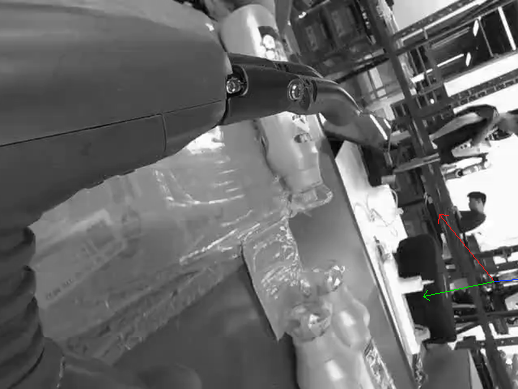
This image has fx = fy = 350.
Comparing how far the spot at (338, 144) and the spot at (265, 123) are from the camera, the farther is the spot at (338, 144).
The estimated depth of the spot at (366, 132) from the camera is 34.4 inches.
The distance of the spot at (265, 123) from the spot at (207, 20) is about 6.5 inches.
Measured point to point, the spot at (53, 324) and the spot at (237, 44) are 15.8 inches apart.
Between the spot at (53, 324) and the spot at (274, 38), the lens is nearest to the spot at (53, 324).
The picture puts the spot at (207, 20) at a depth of 19.2 inches.
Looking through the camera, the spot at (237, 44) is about 18.8 inches away.
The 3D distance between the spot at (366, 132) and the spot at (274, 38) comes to 18.6 inches.
